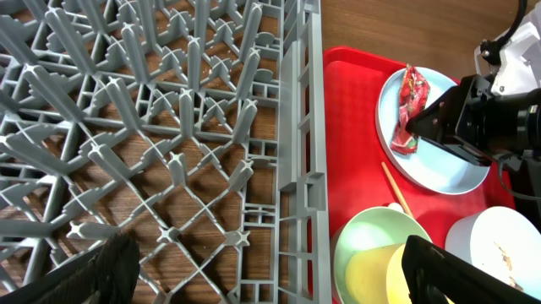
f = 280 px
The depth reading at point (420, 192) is 351 millimeters.
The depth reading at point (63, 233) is 237 millimeters.
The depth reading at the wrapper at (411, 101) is 357 millimeters.
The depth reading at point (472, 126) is 259 millimeters.
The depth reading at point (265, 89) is 321 millimeters.
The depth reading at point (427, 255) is 80 millimeters.
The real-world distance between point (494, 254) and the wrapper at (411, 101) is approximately 221 millimeters.
